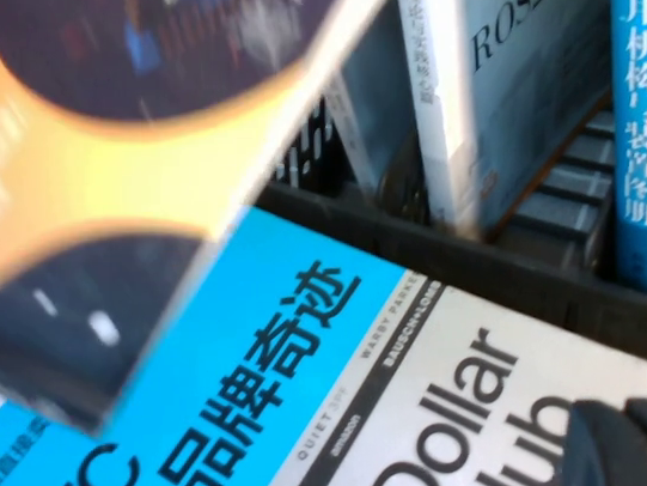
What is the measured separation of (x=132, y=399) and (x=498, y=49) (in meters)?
0.200

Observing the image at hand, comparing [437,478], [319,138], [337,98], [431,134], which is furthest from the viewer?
[319,138]

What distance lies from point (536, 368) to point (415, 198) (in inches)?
3.99

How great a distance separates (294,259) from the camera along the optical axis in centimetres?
29.1

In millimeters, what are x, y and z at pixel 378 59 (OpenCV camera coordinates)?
(25, -85, 337)

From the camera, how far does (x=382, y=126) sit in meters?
0.359

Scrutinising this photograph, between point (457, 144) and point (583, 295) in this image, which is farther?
point (457, 144)

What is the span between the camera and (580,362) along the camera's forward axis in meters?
0.240

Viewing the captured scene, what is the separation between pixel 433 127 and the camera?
0.966 feet

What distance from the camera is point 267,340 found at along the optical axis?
271 mm

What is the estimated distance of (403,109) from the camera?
36.5cm

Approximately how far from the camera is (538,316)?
0.275 metres

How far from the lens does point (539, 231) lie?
380mm

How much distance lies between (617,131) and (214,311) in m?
0.159

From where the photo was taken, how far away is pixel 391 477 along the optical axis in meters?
0.231

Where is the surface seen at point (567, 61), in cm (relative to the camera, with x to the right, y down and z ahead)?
(12.2, -9.0, 36.6)

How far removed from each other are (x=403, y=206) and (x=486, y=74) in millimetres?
63

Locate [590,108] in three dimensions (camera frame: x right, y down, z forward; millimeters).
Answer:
(152, -77, 416)

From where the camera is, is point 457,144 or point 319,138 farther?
point 319,138

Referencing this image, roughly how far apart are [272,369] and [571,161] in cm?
23.0

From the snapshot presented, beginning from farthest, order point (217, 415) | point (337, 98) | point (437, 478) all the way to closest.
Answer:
point (337, 98), point (217, 415), point (437, 478)

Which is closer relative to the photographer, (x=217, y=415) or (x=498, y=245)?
(x=217, y=415)
